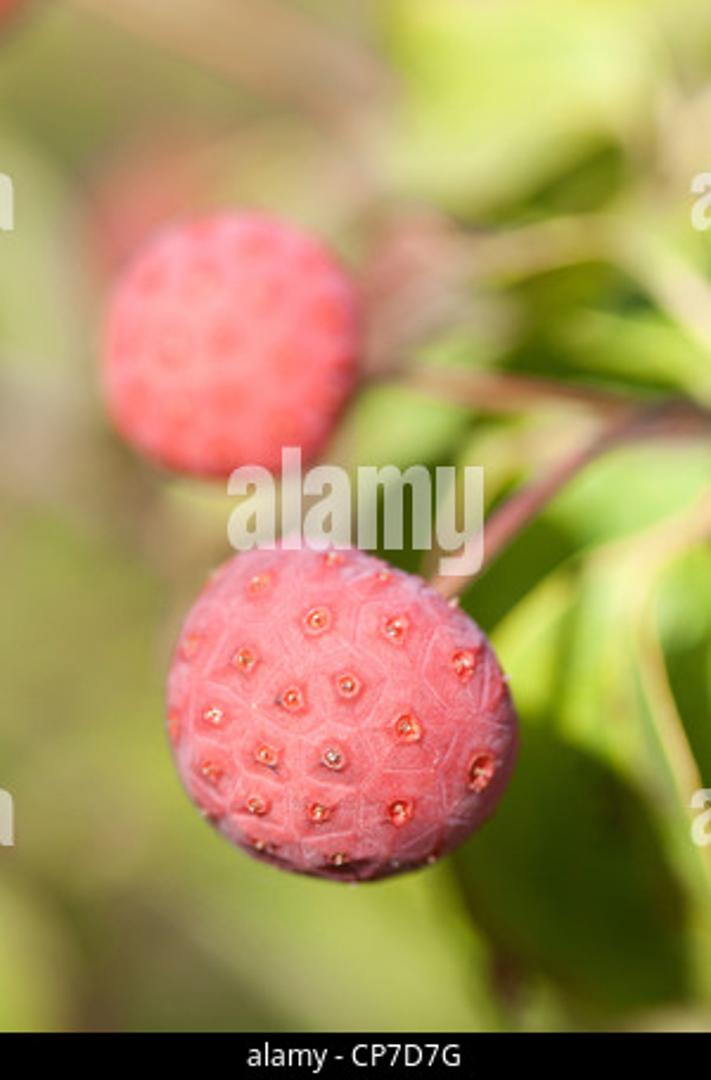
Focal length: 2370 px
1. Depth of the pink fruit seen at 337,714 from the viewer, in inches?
About 5.3 in.
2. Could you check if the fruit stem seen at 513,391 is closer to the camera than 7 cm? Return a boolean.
false
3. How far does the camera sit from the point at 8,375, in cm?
Somewhere near 23.2 cm.
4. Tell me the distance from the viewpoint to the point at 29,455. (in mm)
The depth is 220 mm.
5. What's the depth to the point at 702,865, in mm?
It's 153 mm away.
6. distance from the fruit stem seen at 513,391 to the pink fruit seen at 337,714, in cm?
Approximately 4.2 cm.
